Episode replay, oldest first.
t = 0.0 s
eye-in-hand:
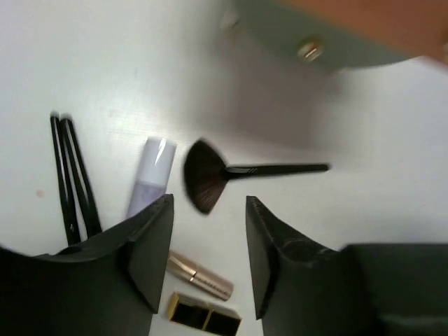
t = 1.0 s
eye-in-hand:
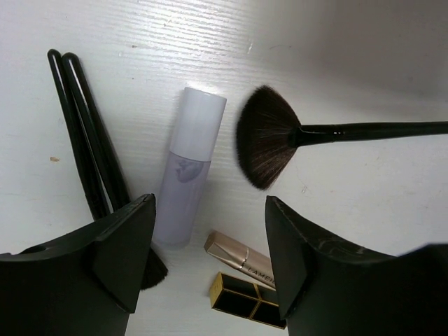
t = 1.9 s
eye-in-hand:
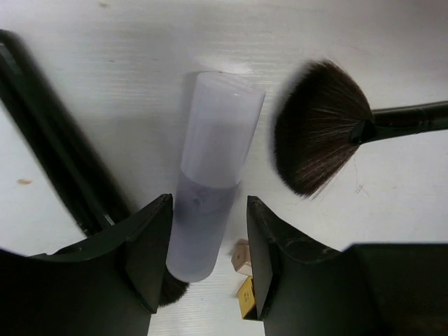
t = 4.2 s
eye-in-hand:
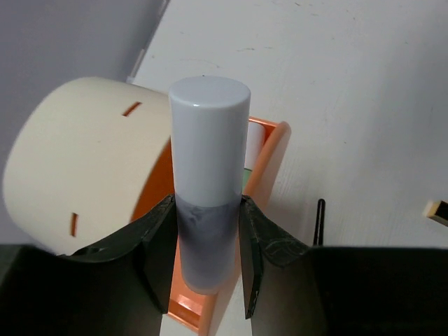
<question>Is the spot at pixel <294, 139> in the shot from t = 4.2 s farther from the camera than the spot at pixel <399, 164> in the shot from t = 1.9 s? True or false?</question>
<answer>true</answer>
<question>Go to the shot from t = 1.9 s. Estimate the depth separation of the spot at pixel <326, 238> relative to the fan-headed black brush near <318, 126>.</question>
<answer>about 2.6 inches</answer>
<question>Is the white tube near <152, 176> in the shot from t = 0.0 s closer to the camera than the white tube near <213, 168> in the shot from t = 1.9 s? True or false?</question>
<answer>false</answer>
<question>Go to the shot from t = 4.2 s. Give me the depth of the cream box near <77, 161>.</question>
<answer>about 9.4 inches</answer>
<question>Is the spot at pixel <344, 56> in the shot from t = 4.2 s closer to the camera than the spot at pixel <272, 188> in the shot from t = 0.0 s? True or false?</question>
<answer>false</answer>
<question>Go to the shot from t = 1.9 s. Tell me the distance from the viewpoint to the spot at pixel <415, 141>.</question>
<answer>about 6.4 inches</answer>
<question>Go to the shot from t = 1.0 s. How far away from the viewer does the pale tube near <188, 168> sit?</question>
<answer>about 7.5 inches</answer>
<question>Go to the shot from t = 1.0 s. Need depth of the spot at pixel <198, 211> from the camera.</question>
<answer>about 9.0 inches</answer>
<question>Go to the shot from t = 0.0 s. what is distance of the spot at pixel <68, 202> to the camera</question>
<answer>about 10.1 inches</answer>
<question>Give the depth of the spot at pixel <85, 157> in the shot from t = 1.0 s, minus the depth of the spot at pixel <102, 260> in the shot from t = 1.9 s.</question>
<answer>5.3 inches</answer>
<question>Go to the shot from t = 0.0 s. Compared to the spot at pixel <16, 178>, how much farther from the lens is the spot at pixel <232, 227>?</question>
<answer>about 2.5 inches</answer>
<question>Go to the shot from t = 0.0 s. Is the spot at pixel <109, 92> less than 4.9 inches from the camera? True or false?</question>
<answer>false</answer>
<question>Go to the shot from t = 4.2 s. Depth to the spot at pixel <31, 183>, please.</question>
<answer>about 10.0 inches</answer>
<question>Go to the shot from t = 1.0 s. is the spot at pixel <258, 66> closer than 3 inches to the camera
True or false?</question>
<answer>false</answer>
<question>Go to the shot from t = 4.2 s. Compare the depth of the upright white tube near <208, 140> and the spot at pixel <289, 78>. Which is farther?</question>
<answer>the spot at pixel <289, 78></answer>
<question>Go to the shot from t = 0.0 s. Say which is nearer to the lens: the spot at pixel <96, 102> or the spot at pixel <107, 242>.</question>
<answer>the spot at pixel <107, 242></answer>
